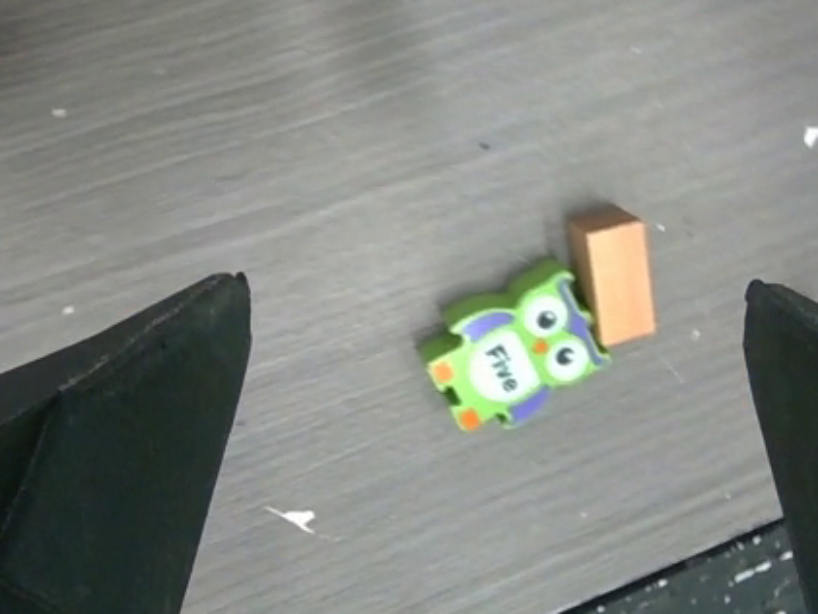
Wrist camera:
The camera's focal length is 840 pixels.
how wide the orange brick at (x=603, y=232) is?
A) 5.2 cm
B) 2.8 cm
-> B) 2.8 cm
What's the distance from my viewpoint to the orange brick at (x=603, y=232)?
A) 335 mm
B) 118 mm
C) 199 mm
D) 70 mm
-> A) 335 mm
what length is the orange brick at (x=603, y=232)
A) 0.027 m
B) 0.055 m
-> B) 0.055 m
